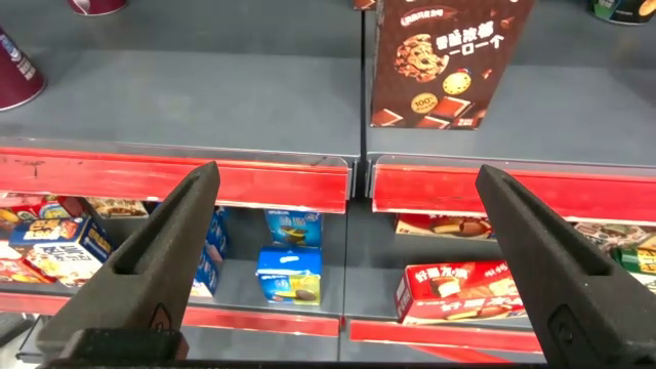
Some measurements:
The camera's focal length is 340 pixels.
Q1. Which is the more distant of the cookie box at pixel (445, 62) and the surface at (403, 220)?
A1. surface at (403, 220)

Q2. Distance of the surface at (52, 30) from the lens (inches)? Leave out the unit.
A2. 15.5

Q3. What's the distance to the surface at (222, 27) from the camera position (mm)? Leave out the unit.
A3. 396

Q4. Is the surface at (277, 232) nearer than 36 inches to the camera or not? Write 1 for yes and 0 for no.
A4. 1

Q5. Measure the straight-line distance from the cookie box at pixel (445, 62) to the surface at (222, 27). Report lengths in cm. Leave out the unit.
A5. 27.6

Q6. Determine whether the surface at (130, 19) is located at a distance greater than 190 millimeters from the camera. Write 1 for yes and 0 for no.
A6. 1

